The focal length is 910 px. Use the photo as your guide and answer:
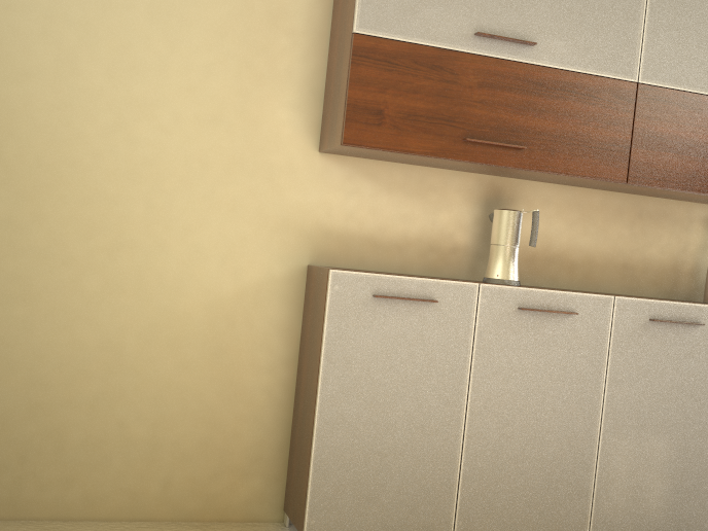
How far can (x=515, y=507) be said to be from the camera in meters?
3.47

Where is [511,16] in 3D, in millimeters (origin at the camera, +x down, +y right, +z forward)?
(-919, 584, 3382)

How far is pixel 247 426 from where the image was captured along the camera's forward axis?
3518mm

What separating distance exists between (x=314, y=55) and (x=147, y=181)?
2.63 feet

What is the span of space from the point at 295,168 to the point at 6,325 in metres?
1.20

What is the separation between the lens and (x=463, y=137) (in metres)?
3.35

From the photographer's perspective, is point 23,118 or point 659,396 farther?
point 659,396

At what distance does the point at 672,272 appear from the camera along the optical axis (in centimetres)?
402

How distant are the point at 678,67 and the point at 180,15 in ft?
6.34

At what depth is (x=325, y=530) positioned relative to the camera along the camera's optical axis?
326cm

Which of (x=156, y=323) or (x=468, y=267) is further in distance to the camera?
(x=468, y=267)

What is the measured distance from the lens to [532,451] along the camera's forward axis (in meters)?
3.48

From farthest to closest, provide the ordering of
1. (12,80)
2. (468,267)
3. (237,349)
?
(468,267) > (237,349) > (12,80)

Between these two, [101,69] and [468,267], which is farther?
[468,267]

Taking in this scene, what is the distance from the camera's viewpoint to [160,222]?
339 cm

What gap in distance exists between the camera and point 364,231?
3.62m

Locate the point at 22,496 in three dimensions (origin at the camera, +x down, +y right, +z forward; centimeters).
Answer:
(83, -120, 330)

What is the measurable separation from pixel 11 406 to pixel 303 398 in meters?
1.04

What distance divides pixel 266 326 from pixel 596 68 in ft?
5.27

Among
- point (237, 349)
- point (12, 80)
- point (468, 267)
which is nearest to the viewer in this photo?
point (12, 80)

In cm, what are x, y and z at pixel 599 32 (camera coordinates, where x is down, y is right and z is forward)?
(-89, 94, 349)

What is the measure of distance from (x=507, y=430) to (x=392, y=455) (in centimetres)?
47

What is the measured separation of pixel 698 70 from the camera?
3614mm
